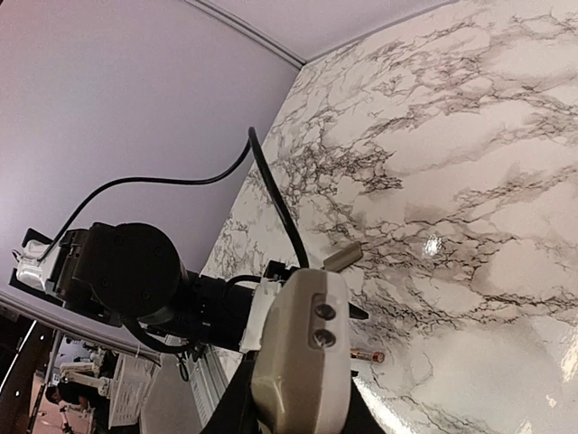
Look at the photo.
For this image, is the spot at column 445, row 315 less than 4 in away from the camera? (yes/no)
No
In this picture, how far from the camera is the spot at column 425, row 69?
14.4 in
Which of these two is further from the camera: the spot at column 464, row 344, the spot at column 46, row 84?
The spot at column 46, row 84
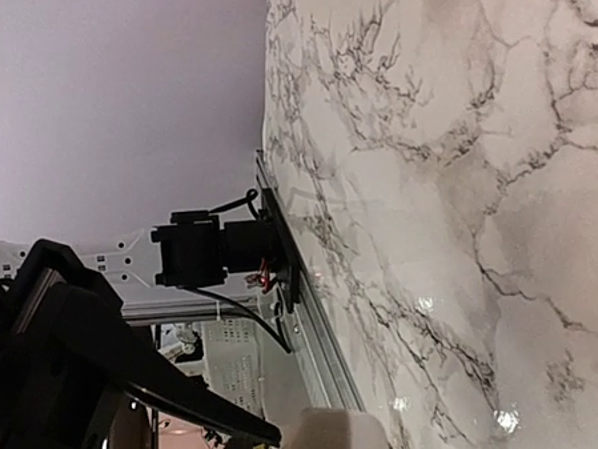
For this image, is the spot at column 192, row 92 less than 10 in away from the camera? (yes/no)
No
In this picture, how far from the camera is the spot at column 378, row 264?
9.8 in
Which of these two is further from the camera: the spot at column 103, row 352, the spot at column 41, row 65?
The spot at column 41, row 65
